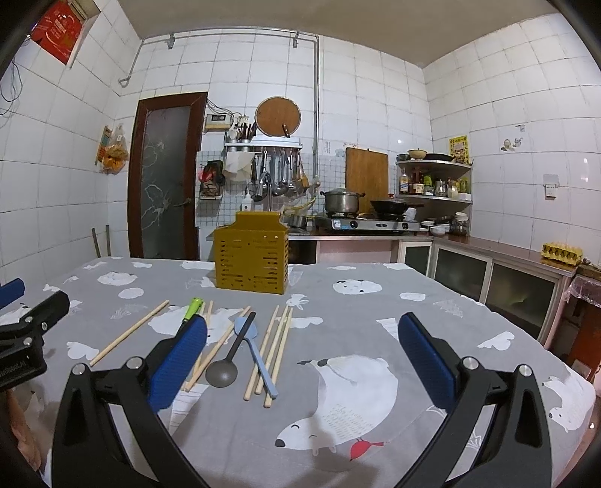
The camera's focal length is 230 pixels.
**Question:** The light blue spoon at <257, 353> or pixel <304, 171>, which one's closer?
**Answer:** light blue spoon at <257, 353>

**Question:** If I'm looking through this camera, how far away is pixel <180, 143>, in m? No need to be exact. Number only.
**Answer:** 1.52

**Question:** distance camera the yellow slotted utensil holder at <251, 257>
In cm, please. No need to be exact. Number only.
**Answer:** 46

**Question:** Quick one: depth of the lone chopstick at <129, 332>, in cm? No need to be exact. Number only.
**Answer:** 25

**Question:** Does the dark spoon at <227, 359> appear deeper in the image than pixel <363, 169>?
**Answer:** no

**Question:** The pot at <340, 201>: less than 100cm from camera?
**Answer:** no

